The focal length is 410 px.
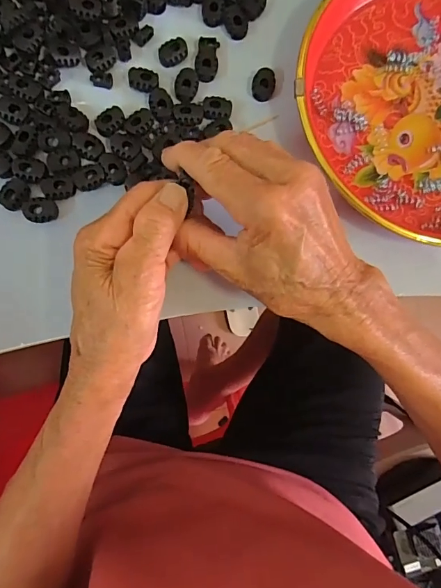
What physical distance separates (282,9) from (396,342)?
0.261m

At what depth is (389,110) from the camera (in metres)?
0.308

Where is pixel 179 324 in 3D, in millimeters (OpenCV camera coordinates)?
(-99, 73, 984)

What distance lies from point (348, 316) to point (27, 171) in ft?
0.751

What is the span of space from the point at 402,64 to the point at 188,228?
0.222m

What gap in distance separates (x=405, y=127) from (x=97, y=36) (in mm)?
235

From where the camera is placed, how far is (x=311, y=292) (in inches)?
8.68

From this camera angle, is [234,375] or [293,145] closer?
[293,145]

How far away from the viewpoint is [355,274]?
0.231m

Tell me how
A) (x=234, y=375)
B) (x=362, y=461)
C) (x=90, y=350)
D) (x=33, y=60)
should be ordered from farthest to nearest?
(x=234, y=375) → (x=362, y=461) → (x=33, y=60) → (x=90, y=350)

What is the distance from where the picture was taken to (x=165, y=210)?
220mm

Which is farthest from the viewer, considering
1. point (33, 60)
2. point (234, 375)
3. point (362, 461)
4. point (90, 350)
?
point (234, 375)

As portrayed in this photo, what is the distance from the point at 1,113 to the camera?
0.901ft

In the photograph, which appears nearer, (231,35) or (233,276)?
(233,276)

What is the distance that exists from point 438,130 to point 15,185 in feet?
1.018

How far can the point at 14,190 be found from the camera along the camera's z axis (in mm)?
271

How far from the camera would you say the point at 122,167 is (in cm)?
28.3

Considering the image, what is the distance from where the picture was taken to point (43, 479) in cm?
23.0

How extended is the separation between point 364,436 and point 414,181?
27.0 cm

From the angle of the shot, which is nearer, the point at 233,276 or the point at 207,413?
the point at 233,276

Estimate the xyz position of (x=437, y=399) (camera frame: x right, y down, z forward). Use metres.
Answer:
(0.129, 0.063, 0.242)

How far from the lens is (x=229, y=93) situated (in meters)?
0.300

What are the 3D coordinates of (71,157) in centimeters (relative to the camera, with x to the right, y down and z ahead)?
(-10.2, -9.4, 27.8)
